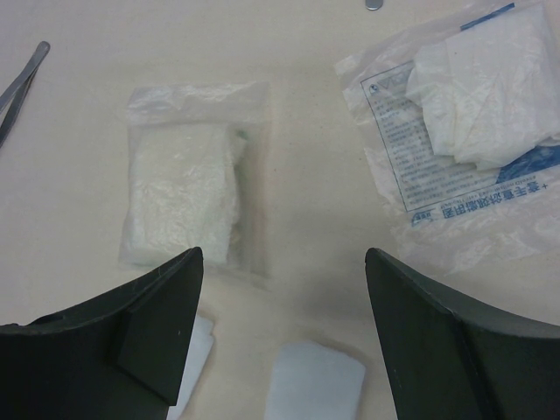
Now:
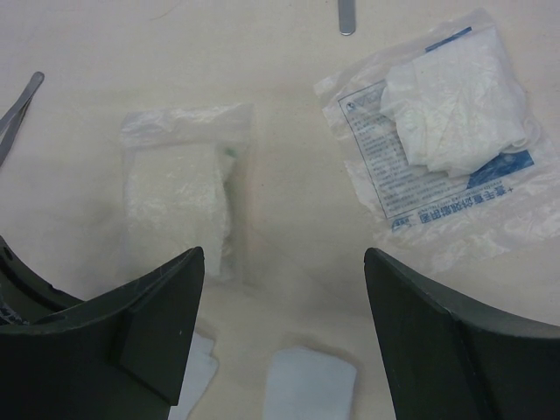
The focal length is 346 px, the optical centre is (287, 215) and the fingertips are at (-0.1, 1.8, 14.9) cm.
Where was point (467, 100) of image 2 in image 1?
[505, 85]
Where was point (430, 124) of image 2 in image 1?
[461, 111]
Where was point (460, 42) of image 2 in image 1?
[501, 20]
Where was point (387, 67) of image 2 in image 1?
[416, 47]
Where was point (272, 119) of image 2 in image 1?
[288, 100]
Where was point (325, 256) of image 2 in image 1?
[338, 249]
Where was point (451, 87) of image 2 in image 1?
[487, 70]
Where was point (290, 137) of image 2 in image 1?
[306, 120]
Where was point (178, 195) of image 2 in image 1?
[185, 177]
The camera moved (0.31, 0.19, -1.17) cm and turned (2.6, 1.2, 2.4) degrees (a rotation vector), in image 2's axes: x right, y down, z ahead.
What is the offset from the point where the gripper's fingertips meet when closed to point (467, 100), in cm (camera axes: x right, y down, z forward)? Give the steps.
Same point in image 1: (505, 85)
Lens distortion: small
Without the rotation = (505, 85) rotated by (-2.6, -1.2, -2.4) degrees = (486, 96)
Disparity in x = 486 − 467 = 19 px
Pixels from centre = 486 − 287 = 199 px
Depth = (focal length × move right − pixels from centre × move ahead) ÷ disparity = (346 × 0.31 − 199 × (-1.17)) ÷ 19 = (107.26 − (-232.83)) ÷ 19 = 340.09 ÷ 19 = 17.9 cm
Right of the camera ≈ 9.5 cm
Down from the camera ≈ -6.1 cm
Offset = (right, down, depth) − fingertips = (9.5, -6.1, 17.9) − (-0.1, 1.8, 14.9) = (9.6, -7.9, 3.0) cm
Between the fingers? no
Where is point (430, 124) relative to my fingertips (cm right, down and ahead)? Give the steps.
Same point in image 1: (461, 111)
Lens distortion: small
Without the rotation = (461, 111) rotated by (-2.6, -1.2, -2.4) degrees = (446, 122)
Disparity in x = 446 − 430 = 16 px
Pixels from centre = 446 − 287 = 159 px
Depth = (focal length × move right − pixels from centre × move ahead) ÷ disparity = (346 × 0.31 − 159 × (-1.17)) ÷ 16 = (107.26 − (-186.03)) ÷ 16 = 293.29 ÷ 16 = 18.3 cm
Right of the camera ≈ 7.7 cm
Down from the camera ≈ -4.9 cm
Offset = (right, down, depth) − fingertips = (7.7, -4.9, 18.3) − (-0.1, 1.8, 14.9) = (7.8, -6.7, 3.4) cm
Between the fingers? no
